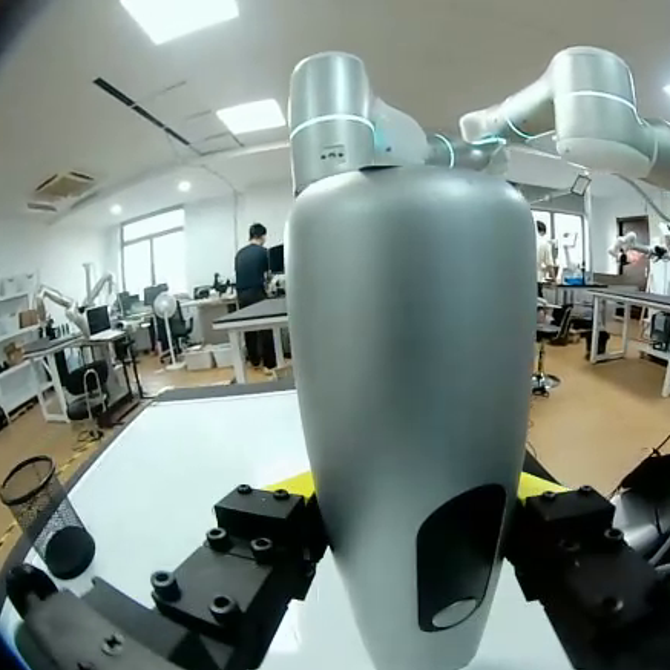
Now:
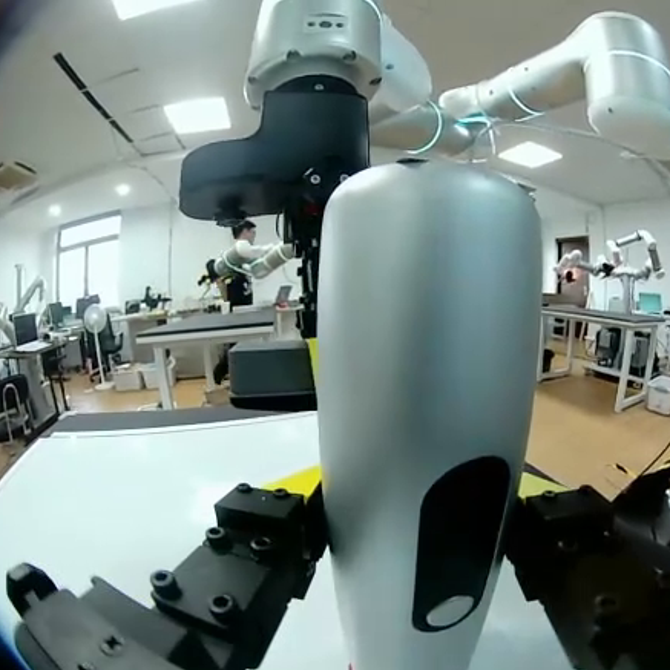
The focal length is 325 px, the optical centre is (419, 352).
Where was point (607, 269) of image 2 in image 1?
[660, 252]
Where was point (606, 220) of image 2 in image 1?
[663, 200]
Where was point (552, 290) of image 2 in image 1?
[613, 271]
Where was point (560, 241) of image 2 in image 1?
[621, 221]
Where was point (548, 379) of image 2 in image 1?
[602, 361]
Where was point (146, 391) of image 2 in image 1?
[217, 370]
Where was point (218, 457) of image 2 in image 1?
[293, 412]
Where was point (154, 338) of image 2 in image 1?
[224, 324]
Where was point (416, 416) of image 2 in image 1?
moved
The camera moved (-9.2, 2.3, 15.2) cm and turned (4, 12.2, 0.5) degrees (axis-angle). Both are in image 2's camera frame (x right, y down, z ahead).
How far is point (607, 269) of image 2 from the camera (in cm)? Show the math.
Same point in image 1: (660, 252)
Lens distortion: too large to triangulate
Estimated depth ≈ 264.2 cm
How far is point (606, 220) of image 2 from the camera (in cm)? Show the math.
Same point in image 1: (663, 200)
Lens distortion: too large to triangulate
Estimated depth ≈ 477.2 cm
